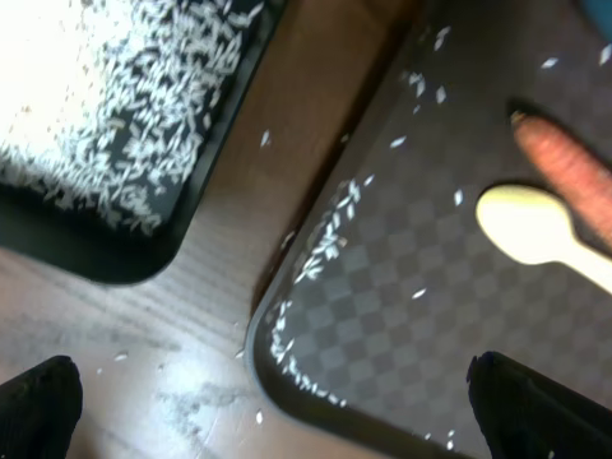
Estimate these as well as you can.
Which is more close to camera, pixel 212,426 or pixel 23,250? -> pixel 23,250
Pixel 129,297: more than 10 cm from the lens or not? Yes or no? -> yes
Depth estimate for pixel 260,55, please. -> 17.8 cm
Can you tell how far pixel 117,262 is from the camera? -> 17.9 cm
